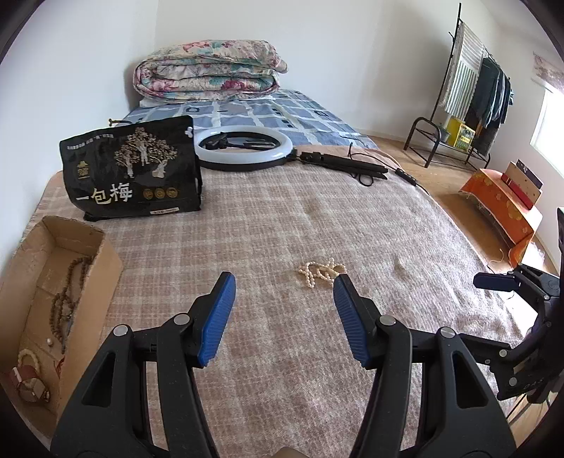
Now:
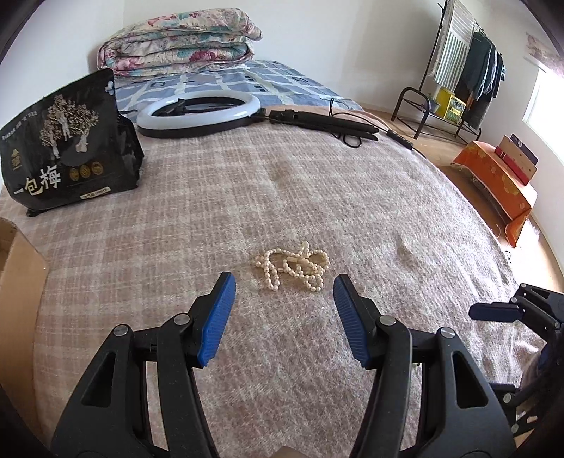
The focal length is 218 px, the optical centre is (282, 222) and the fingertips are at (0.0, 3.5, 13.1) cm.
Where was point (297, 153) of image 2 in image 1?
[323, 192]
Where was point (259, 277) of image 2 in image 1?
[301, 279]
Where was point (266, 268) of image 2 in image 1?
[307, 274]
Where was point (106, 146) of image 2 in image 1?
[183, 177]
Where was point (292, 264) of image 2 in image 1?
[323, 272]
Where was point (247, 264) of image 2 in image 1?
[293, 270]
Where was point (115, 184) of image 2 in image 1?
[184, 206]
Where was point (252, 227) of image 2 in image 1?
[295, 246]
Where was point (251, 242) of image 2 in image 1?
[295, 256]
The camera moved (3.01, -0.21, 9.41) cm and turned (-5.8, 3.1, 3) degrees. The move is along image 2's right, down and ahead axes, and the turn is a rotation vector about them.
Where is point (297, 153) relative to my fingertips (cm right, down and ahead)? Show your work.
Match in image 1: (323, 192)
Lens distortion: small
Without the rotation = (323, 192) rotated by (5.8, -3.1, -3) degrees = (309, 168)
Shift in y = 168 - 153 = 15 px
Pixels from centre = 168 - 222 = -54 px
Depth = (focal length × move down - pixels from centre × move ahead) / shift = (218 × (-0.21) - (-54) × 9.41) / 15 = (-45.78 - (-508.14)) / 15 = 462.36 / 15 = 30.8 cm
Right of the camera ≈ 2.2 cm
Down from the camera ≈ -10.0 cm
Offset = (right, down, depth) - fingertips = (2.2, -10.0, 30.8) - (0.0, 3.5, 13.1) = (2.2, -13.5, 17.7) cm
Between the fingers? no
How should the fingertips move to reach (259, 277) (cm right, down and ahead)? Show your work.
Match in image 1: (301, 279)
Lens distortion: small
Without the rotation = (301, 279) rotated by (5.8, -3.1, -3) degrees = (291, 255)
Shift in x = 291 - 259 = 32 px
Pixels from centre = 291 - 282 = 9 px
Depth = (focal length × move right - pixels from centre × move ahead) / shift = (218 × 3.01 - 9 × 9.41) / 32 = (656.18 - 84.69) / 32 = 571.49 / 32 = 17.9 cm
Right of the camera ≈ -2.0 cm
Down from the camera ≈ 4.6 cm
Offset = (right, down, depth) - fingertips = (-2.0, 4.6, 17.9) - (0.0, 3.5, 13.1) = (-2.0, 1.1, 4.8) cm
Between the fingers? no
